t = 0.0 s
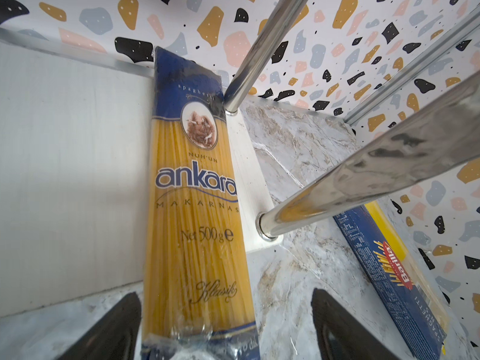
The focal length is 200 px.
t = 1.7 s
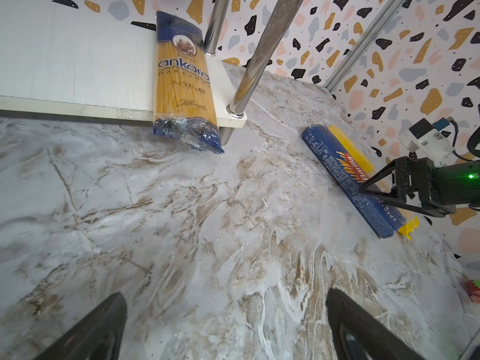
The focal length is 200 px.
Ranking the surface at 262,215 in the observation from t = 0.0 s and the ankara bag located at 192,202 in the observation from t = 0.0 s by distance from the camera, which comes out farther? The surface at 262,215 in the observation from t = 0.0 s.
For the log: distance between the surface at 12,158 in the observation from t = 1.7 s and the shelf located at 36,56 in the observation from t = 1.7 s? Approximately 0.113 metres.
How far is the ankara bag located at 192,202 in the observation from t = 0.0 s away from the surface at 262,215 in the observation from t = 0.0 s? Approximately 0.089 metres.
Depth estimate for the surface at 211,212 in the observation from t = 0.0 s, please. Approximately 0.161 metres.
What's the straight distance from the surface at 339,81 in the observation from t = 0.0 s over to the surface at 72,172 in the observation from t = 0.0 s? Approximately 0.615 metres.
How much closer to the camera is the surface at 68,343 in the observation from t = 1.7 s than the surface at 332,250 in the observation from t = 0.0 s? 0.304 metres.
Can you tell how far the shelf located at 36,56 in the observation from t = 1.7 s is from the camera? Approximately 0.223 metres.
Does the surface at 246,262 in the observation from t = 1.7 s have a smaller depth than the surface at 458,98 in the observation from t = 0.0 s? No.
